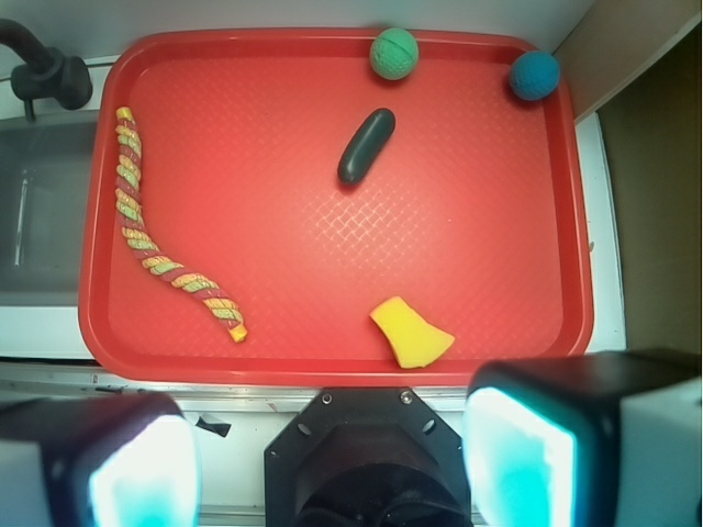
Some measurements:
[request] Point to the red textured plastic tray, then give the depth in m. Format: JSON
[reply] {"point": [331, 318], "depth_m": 0.286}
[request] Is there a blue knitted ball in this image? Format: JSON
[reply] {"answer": true}
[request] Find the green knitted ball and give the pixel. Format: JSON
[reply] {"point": [394, 53]}
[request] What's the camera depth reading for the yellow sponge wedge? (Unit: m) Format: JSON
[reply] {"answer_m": 0.258}
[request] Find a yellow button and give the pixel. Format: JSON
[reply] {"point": null}
